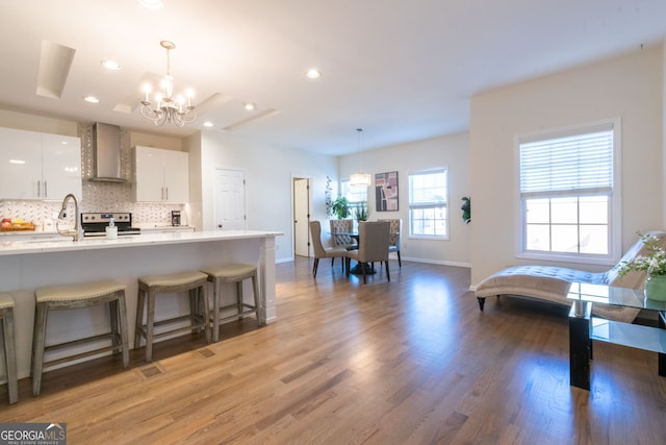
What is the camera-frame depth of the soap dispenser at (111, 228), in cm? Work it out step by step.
Opposite edges: (111, 217), (111, 239)
Actual span across the view ≈ 18.4 cm
Apparent span = 239 − 217 = 22 px
Focal length ≈ 310 px
Depth = focal length × actual span / apparent span = 310 × 18.4 / 22 = 259.3 cm
